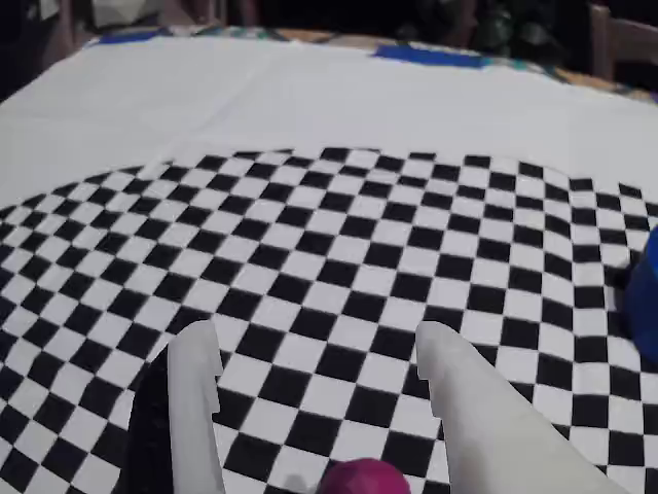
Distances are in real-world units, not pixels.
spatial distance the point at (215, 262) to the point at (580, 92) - 41.3 centimeters.
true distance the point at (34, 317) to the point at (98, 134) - 22.1 centimeters.
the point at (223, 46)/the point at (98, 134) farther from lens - The point at (223, 46).
